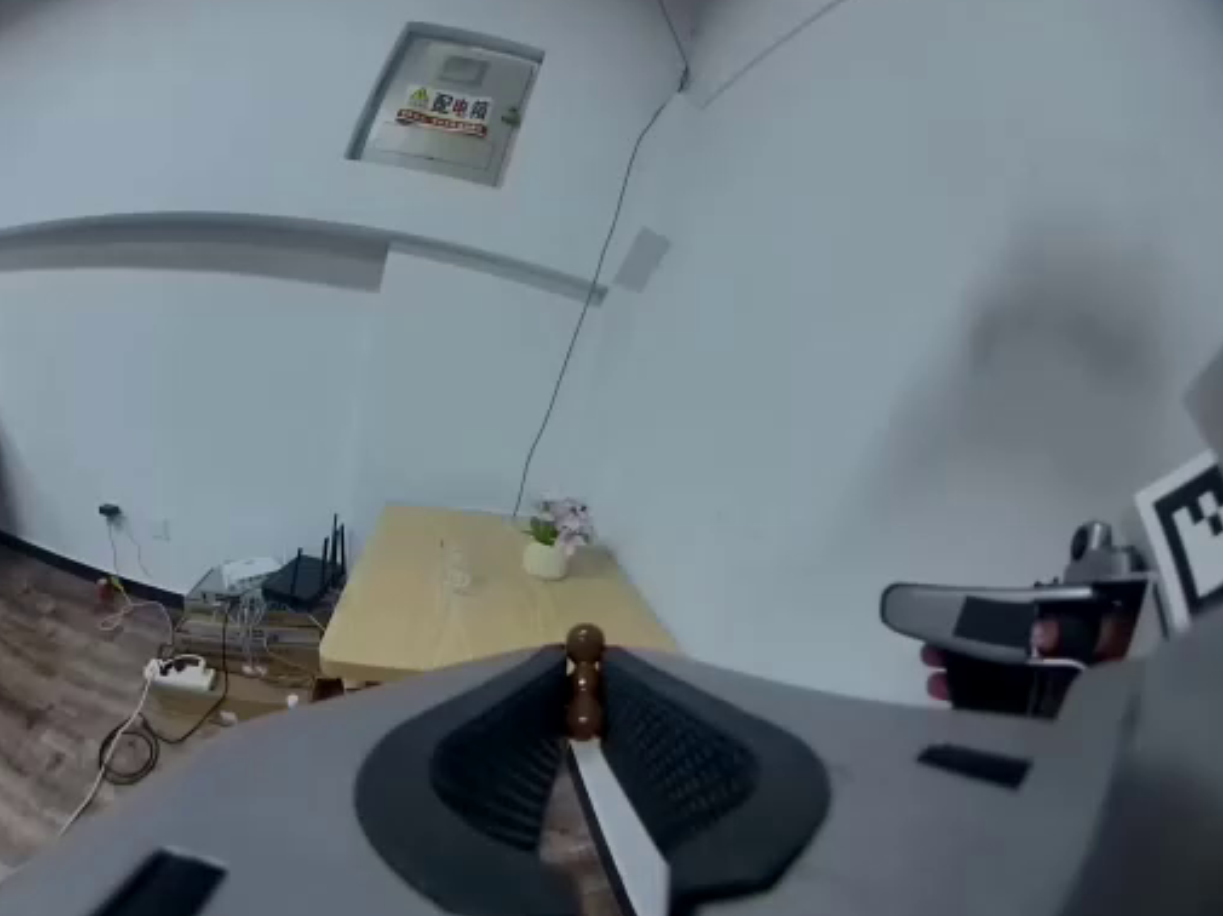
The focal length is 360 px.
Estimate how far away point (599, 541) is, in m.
1.072
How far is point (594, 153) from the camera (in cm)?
93.0
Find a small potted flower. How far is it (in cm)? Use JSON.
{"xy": [560, 527], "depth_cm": 76.0}
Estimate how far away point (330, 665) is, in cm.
41.5
